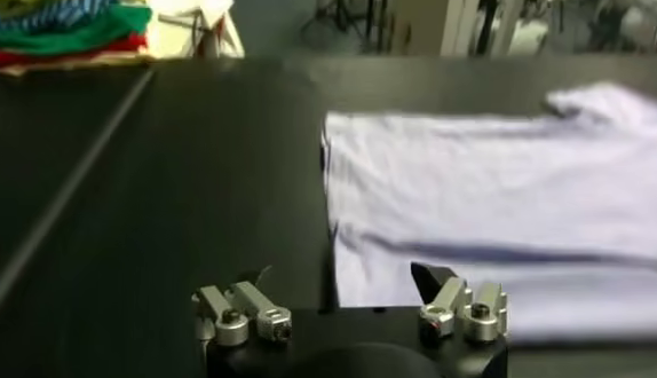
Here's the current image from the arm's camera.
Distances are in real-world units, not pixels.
From the spot at pixel x=384, y=167 to the spot at pixel x=411, y=16 it is 147cm.
Measured from the camera, the spot at pixel x=24, y=351 is 26cm away.
The spot at pixel x=400, y=265 appears at a camera distance of 31cm.
The spot at pixel x=411, y=16 appears at a camera distance of 165cm.
The distance from the camera to the spot at pixel x=131, y=354 is 25cm.
Between the spot at pixel x=237, y=121 and the spot at pixel x=384, y=167, the nearer to the camera turns out to be the spot at pixel x=384, y=167.
The camera is separated from the spot at pixel x=546, y=133 by 48cm.
The segment joining the spot at pixel x=237, y=121 and the spot at pixel x=546, y=133 has a length of 40cm.
